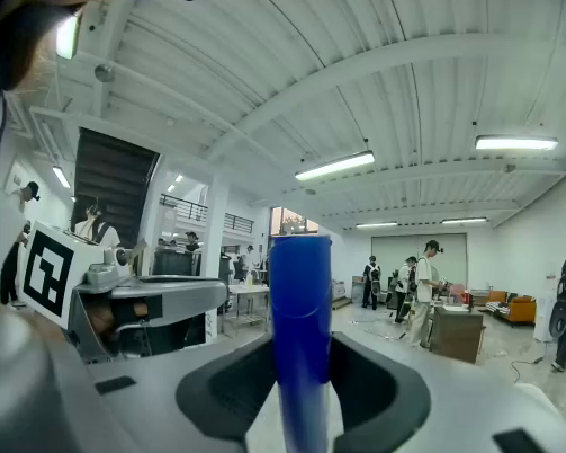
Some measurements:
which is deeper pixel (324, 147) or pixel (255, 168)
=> Pixel (255, 168).
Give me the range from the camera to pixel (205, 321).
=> 2.13 metres.
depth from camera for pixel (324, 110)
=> 1.83 metres.
